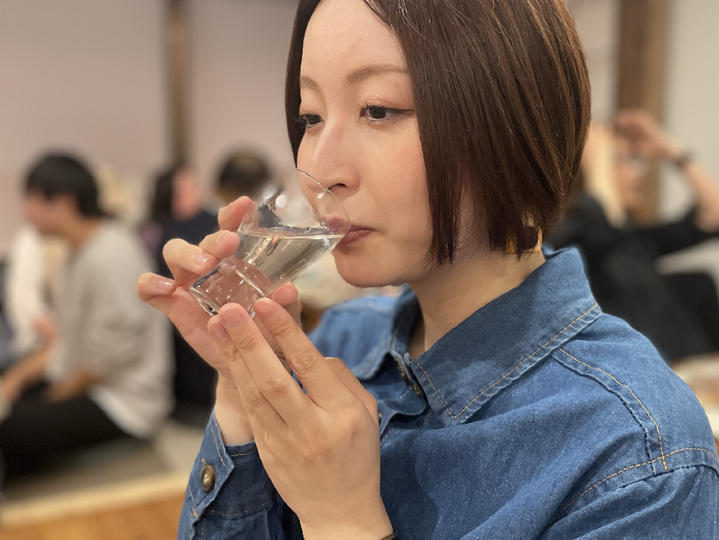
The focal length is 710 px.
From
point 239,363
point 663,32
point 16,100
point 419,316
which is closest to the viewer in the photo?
point 239,363

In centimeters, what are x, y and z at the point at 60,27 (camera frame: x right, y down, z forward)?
(-219, -178, 526)

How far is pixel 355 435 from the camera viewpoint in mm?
640

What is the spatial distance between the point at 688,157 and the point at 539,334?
7.54 feet

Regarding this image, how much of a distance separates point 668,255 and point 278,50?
161 inches

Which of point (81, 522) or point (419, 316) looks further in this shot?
point (81, 522)

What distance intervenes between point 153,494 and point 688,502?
1720 millimetres

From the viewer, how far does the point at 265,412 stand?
2.12ft

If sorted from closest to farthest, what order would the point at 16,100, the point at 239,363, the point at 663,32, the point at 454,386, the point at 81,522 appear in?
the point at 239,363, the point at 454,386, the point at 81,522, the point at 663,32, the point at 16,100

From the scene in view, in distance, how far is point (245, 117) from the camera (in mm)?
5907

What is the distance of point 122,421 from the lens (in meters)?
3.20

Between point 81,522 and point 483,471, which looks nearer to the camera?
point 483,471

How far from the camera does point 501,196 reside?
0.67 m

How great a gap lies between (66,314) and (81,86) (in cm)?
280

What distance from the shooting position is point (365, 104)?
2.16ft

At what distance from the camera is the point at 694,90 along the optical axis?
12.1 feet

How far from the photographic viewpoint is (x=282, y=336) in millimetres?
611

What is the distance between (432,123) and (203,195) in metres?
5.42

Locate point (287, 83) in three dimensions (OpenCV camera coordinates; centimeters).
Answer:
(-8, -21, 80)

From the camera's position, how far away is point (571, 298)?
0.73 meters

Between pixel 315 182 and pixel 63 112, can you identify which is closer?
pixel 315 182

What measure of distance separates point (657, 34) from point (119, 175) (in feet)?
13.0

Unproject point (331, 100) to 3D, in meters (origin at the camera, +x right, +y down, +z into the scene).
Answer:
(-0.03, -0.16, 0.68)
